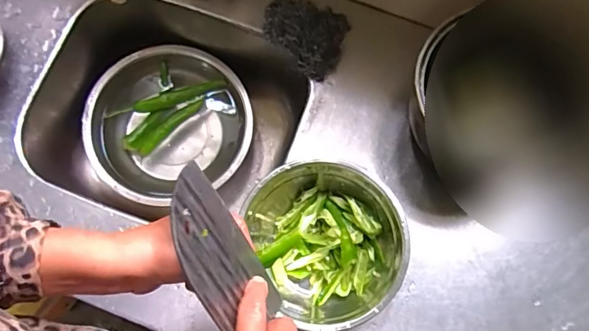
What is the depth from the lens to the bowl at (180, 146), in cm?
76.0
